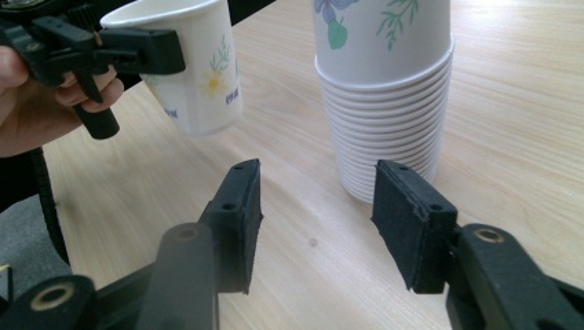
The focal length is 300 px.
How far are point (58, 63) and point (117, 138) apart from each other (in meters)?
0.24

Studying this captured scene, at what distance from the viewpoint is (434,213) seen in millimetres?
70

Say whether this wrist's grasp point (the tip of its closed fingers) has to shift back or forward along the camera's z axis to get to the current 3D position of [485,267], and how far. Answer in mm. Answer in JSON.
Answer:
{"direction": "back", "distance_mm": 57}

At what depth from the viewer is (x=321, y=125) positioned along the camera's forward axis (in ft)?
0.93

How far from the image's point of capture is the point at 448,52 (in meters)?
0.14

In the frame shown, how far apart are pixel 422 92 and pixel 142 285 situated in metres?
0.14

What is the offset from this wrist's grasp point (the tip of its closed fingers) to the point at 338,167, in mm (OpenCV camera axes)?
(25, -5, 108)

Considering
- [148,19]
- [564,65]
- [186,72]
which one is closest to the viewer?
[148,19]

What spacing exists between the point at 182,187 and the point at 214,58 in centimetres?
14.3

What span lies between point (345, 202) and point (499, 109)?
0.15 m

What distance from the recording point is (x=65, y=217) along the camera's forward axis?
29.4 cm

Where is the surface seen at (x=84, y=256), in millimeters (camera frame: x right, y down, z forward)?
(-176, 78, 253)

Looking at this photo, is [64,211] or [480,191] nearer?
[480,191]

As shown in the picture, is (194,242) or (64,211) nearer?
(194,242)

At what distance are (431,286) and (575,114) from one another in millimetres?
237

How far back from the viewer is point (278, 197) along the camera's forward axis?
0.24 m

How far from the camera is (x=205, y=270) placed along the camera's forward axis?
0.06 meters

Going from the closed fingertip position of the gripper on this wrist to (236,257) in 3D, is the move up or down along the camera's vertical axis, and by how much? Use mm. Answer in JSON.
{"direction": "down", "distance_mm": 18}

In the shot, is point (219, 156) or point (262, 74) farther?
point (262, 74)

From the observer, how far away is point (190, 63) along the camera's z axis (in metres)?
0.17

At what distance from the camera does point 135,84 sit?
467 mm

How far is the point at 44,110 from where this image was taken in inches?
9.05

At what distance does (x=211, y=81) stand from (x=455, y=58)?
251 millimetres

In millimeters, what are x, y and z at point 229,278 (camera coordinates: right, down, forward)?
(-17, 30, 80)

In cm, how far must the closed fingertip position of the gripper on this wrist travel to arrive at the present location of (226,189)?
3.8

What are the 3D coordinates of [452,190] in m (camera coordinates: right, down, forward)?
(0.110, 0.018, 0.204)

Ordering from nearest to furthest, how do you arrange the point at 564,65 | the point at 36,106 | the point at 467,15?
the point at 36,106 → the point at 564,65 → the point at 467,15
